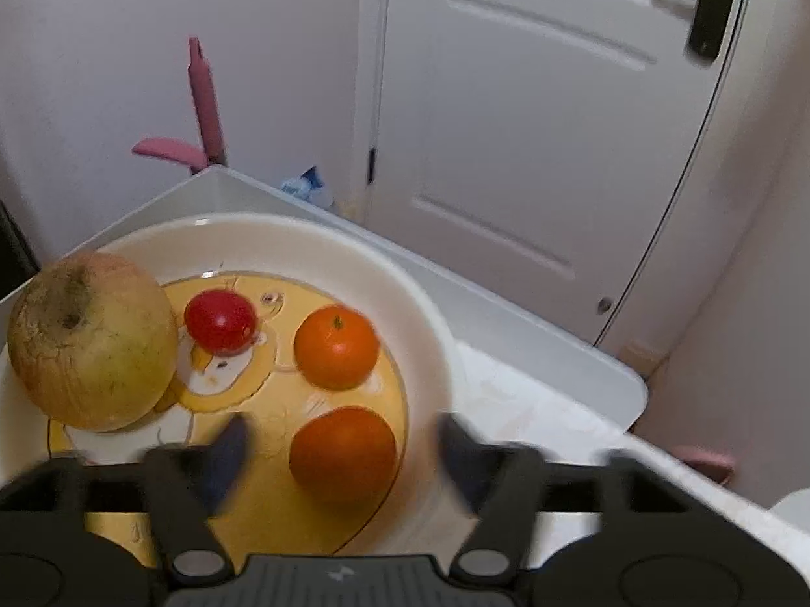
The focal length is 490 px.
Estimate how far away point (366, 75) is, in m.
1.132
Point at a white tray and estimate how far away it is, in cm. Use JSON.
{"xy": [482, 320], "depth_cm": 22.3}
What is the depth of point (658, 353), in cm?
107.5
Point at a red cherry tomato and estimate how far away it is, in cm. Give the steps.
Location: (219, 317)
Opposite edges: (188, 302), (252, 340)
Size in the image = sqrt((252 - 188)^2 + (340 - 302)^2) = 74 px
Actual size: about 3.4 cm
Distance from the camera = focal length * actual size / size in the image = 490 * 3.4 / 74 = 22.5 cm
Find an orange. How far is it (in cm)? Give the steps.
Location: (334, 344)
Opposite edges: (297, 329), (373, 367)
Size in the image = sqrt((373 - 297)^2 + (367 - 329)^2) = 85 px
Actual size: about 3.6 cm
Distance from the camera = focal length * actual size / size in the image = 490 * 3.6 / 85 = 20.8 cm
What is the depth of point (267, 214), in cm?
25.1
